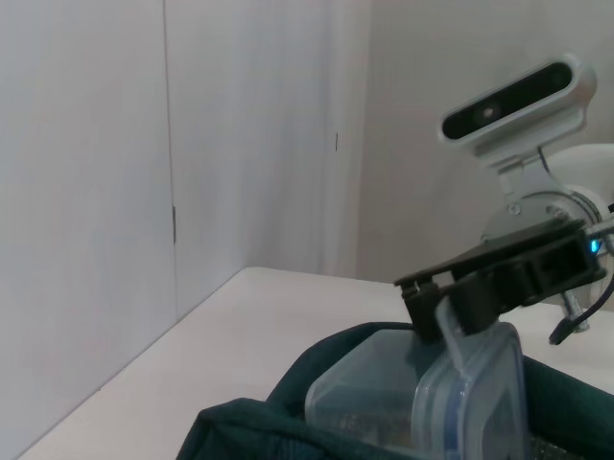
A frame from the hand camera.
Q1. Distance between the surface at 445,73 and the surface at 50,327 please
No need to be exact.
A1. About 146 centimetres, straight-line.

Q2. Distance between the surface at 602,333 and the surface at 380,137 please
No need to be exact.
A2. About 112 centimetres, straight-line.

Q3. Distance between the surface at 362,71 and the surface at 171,413 please
No need to be exact.
A3. About 127 centimetres, straight-line.

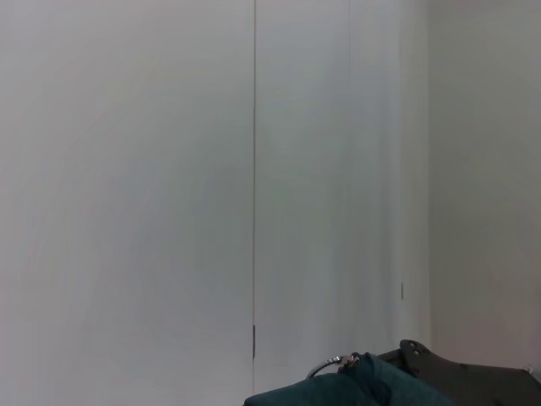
Q4. Distance between the surface at 330,101 and the surface at 374,188 please
No need to be exact.
A4. About 31 centimetres, straight-line.

Q5. Distance between the surface at 532,288 and the surface at 280,196 please
No need to be exact.
A5. About 121 centimetres, straight-line.

Q6. Distance between the surface at 213,61 and the surface at 332,118 please
No need to be exact.
A6. About 39 centimetres, straight-line.

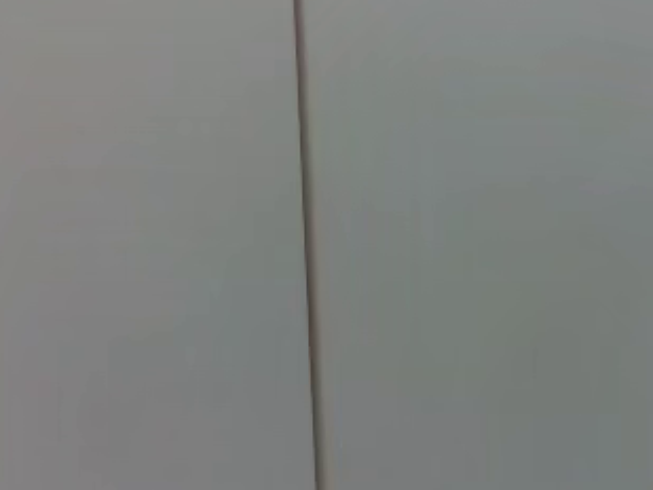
Q7. Distance between the surface at 265,415 and the surface at 385,450 please
No need to be exact.
A7. About 6 centimetres, straight-line.

Q8. Distance between the surface at 626,237 and the surface at 349,448 please
No need to be exact.
A8. About 20 centimetres, straight-line.

Q9. Distance between the surface at 518,269 and the surface at 387,275 please
No need to be exact.
A9. About 8 centimetres, straight-line.

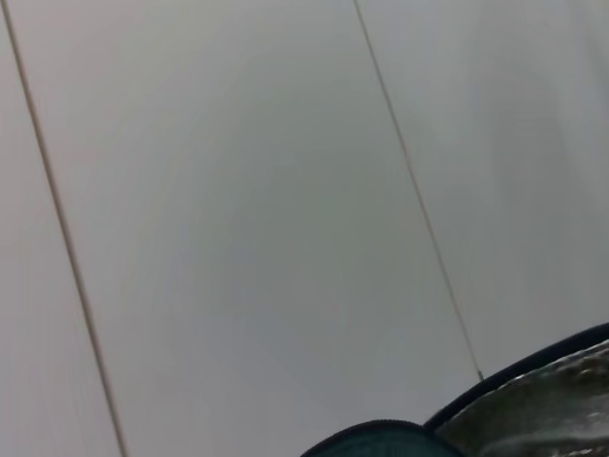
Q10. Distance between the surface at 229,67 and the surface at 280,365 please
No need to be exact.
A10. About 24 centimetres, straight-line.

Q11. Distance between the surface at 498,346 and the surface at 595,26 please
No need to be exact.
A11. About 76 centimetres, straight-line.

Q12. Distance between the surface at 199,213 and the surface at 450,265 please
No need to be exact.
A12. About 31 centimetres, straight-line.

